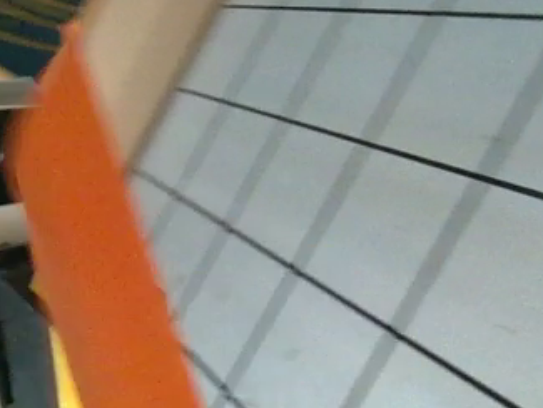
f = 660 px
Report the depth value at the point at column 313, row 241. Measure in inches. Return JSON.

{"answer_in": 18.6}

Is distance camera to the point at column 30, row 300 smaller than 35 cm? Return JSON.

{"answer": true}

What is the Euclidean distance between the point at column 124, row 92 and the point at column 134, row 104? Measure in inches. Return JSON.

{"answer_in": 0.8}

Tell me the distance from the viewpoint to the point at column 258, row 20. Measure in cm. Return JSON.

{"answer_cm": 65.5}

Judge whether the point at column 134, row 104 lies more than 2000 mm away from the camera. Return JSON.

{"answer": false}

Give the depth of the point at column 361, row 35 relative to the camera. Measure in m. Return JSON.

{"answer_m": 0.527}

